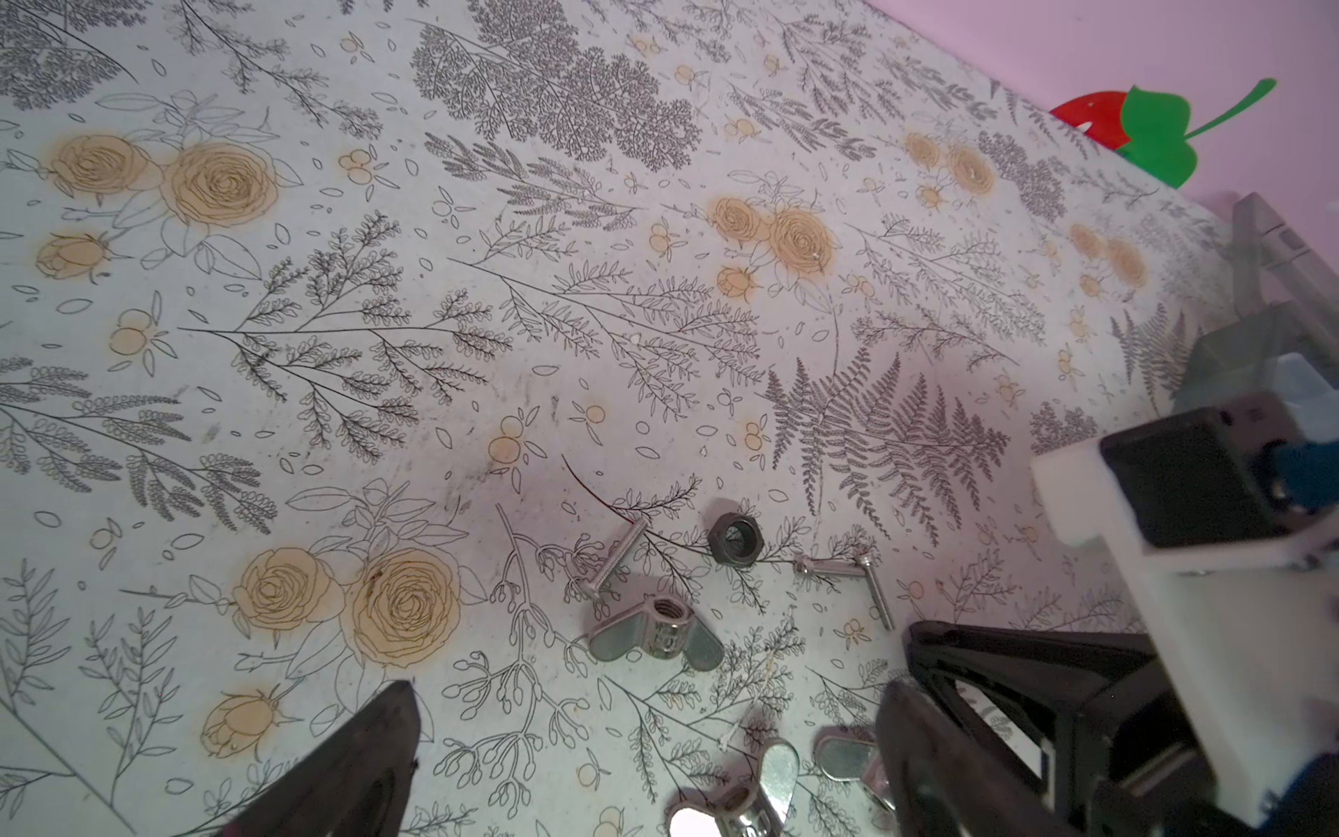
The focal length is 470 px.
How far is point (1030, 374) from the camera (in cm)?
29.6
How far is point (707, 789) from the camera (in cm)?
18.4
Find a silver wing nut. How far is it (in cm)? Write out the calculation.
Location: (656, 630)
Edges: (598, 625), (716, 636)
Size in the image = sqrt((716 - 598)^2 + (636 - 625)^2) = 119 px
Physical size ≈ 4.8 cm
Distance from the camera = focal length * physical size / size in the image = 470 * 4.8 / 119 = 19.0 cm
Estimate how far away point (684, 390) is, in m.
0.23
